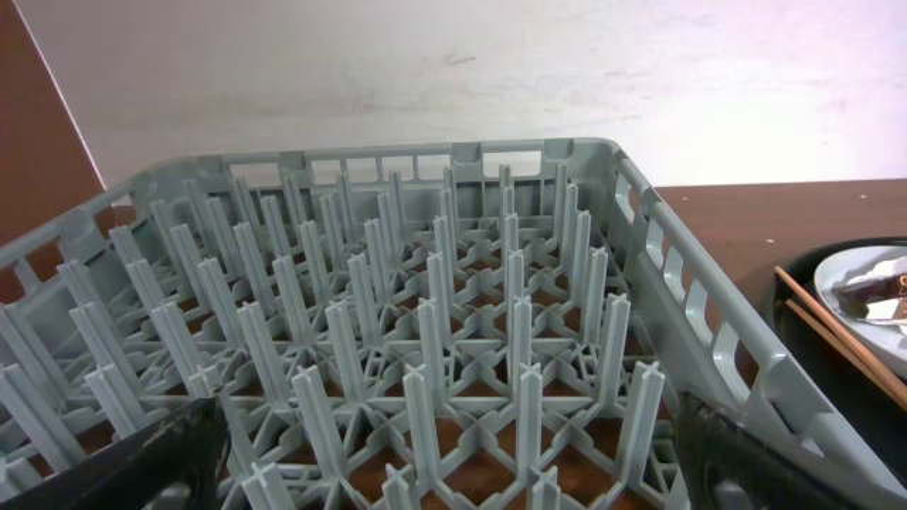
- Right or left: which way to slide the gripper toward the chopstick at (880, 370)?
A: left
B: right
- B
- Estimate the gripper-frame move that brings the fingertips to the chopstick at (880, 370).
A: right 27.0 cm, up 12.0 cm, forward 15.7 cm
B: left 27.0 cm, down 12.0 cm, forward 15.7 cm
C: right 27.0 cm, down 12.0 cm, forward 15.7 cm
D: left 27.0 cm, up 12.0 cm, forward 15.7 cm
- C
